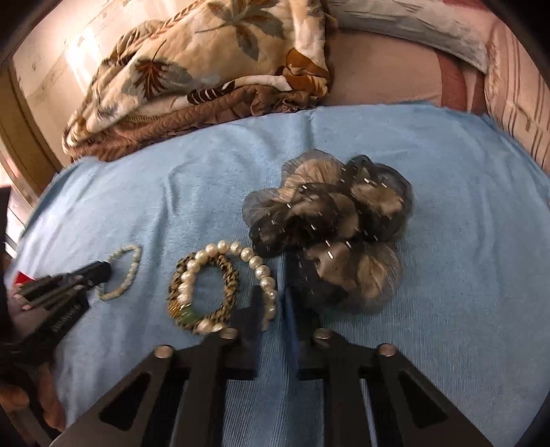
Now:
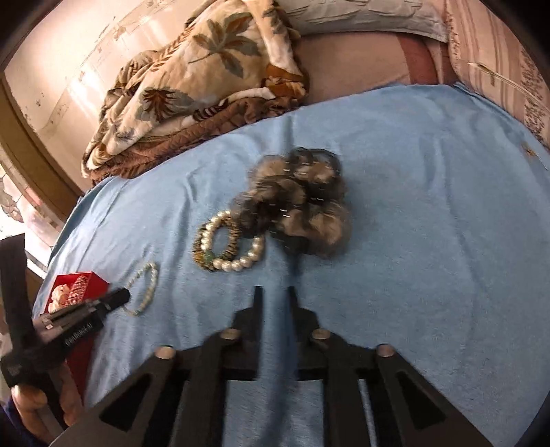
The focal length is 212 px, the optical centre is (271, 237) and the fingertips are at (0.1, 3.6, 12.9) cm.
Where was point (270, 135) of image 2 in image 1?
[283, 137]
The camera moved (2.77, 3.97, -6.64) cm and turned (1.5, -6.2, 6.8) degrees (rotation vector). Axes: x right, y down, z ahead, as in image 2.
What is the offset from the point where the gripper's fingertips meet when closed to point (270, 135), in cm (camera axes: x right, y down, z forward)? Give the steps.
Match in image 1: (283, 137)
Lens distortion: small
Without the rotation = (283, 137) rotated by (-1.5, 6.2, -6.8) degrees = (294, 141)
Disparity in x = 294 - 270 = 24 px
Pixels from centre = 294 - 271 = 23 px
Depth = (focal length × move right - pixels from centre × move ahead) / disparity = (212 × 2.77 - 23 × (-6.64)) / 24 = (587.24 - (-152.72)) / 24 = 739.96 / 24 = 30.8 cm
Right of the camera ≈ -0.2 cm
Down from the camera ≈ -16.1 cm
From the fingertips = (right, down, depth) - fingertips = (-0.2, -16.1, 30.8) - (0.1, 3.6, 12.9) = (-0.3, -19.7, 17.9) cm
If I closed now, would that point be between the fingertips? no
